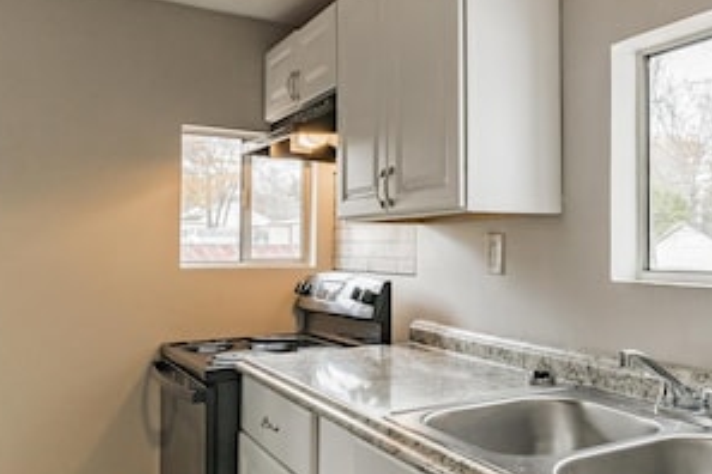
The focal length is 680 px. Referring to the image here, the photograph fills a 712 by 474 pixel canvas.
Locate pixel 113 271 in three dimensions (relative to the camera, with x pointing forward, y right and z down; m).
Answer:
(2.84, -0.92, 0.14)

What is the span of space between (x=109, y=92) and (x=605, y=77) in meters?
2.01

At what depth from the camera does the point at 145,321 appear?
2884 millimetres

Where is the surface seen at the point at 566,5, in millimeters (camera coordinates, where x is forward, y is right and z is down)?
(1734, 561, -606)

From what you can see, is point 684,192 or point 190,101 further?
point 190,101

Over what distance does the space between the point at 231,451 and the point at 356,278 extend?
901 millimetres

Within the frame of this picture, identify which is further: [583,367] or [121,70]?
[121,70]

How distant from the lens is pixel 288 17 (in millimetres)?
3102

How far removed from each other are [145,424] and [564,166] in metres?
2.01

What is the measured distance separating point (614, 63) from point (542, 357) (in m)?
0.78

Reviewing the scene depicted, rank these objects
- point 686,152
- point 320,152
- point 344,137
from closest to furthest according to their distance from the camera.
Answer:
point 686,152 < point 344,137 < point 320,152

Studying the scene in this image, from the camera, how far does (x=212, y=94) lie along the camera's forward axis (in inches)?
119

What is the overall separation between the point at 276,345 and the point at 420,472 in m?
1.62

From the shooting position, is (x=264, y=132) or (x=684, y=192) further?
(x=264, y=132)

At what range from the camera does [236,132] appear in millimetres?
3084

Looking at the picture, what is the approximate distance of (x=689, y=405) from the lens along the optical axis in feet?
4.25

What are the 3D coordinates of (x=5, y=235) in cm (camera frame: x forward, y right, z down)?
(271, -124, 0)

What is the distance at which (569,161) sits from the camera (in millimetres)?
1712

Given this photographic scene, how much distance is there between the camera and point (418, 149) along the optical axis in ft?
6.06

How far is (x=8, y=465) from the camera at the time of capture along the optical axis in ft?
8.77

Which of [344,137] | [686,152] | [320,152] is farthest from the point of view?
[320,152]

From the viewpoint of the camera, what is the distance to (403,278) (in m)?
2.58

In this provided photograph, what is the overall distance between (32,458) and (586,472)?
2.29 meters
